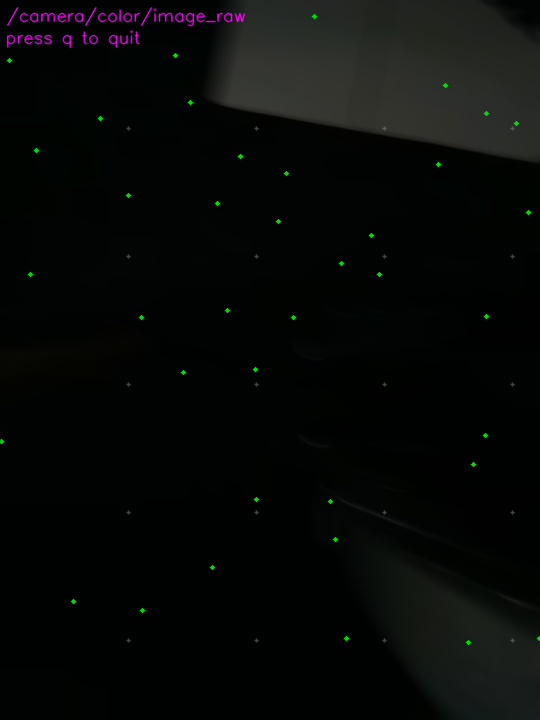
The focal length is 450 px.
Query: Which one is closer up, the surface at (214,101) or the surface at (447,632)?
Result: The surface at (447,632)
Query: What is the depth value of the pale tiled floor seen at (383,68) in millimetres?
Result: About 696 mm
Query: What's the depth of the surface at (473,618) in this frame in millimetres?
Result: About 125 mm
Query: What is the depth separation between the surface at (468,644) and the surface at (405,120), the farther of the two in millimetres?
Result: About 562 mm
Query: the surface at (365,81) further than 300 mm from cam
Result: Yes
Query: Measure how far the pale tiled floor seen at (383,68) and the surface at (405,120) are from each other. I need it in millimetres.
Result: About 93 mm
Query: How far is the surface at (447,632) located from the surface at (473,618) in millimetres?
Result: About 16 mm
